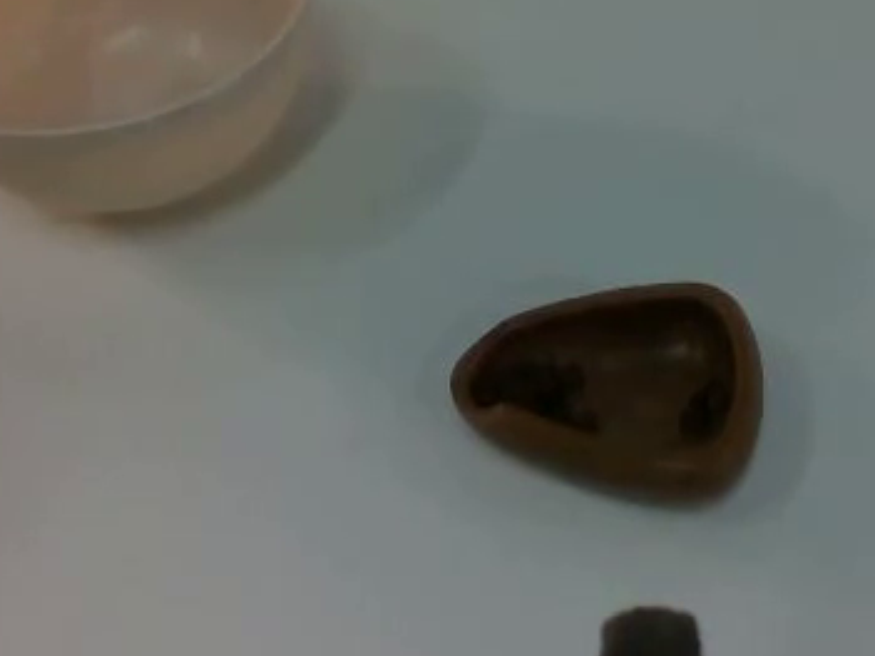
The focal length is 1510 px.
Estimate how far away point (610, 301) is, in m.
0.47
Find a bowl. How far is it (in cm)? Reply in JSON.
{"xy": [95, 33], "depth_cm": 57.6}
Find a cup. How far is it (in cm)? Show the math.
Position in the image: (620, 386)
Edges: (451, 393), (761, 393)
Span in the image = 761 - 451 = 310 px
True span ≈ 9.5 cm
Depth = focal length × true span / span in the image = 1510 × 9.5 / 310 = 46.3 cm
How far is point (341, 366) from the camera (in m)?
0.49
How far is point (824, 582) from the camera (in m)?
0.44
